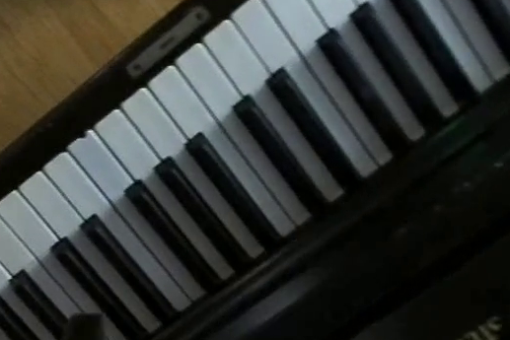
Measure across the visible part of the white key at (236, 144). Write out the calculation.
Physical size ≈ 14.3 cm
Endpoints: (173, 66), (300, 222)
Apparent size = √((300 − 173)² + (222 − 66)²) = 201 px
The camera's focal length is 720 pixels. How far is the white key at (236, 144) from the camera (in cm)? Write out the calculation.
Depth = focal length × physical size / apparent size = 720 × 14.3 / 201 = 51.2 cm
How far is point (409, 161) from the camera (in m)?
0.494
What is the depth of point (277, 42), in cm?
48.8
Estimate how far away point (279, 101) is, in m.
0.500
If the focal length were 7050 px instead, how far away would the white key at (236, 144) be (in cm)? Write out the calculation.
Depth = focal length × physical size / apparent size = 7050 × 14.3 / 201 = 501.6 cm
